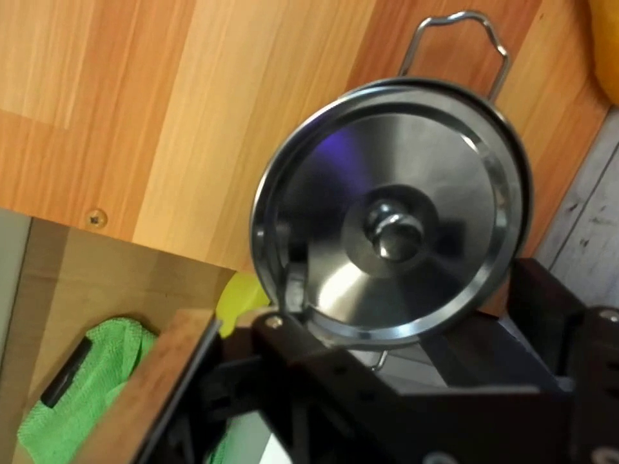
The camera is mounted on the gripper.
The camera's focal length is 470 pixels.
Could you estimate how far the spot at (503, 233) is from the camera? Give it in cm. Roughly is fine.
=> 18 centimeters.
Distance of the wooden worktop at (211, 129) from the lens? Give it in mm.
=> 184 millimeters.
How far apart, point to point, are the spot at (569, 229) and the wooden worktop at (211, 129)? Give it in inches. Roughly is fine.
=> 6 inches.
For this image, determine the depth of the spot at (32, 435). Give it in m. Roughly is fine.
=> 0.30 meters.
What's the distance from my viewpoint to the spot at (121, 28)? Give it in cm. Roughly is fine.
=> 17 centimeters.
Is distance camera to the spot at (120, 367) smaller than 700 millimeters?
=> Yes.
